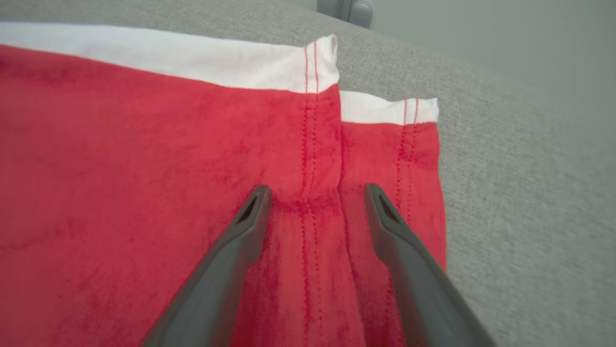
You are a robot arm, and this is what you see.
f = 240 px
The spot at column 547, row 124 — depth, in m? About 0.168 metres from the camera.
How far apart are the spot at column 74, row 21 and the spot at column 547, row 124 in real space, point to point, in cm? 36.7 centimetres or so.
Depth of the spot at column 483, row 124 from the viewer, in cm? The camera is 16.1 centimetres from the spot at column 483, row 124.
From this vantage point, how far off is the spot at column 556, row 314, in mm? It's roughly 108 millimetres from the lens.
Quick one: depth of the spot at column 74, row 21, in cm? It's about 17.3 centimetres away.
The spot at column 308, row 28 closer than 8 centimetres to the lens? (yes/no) no
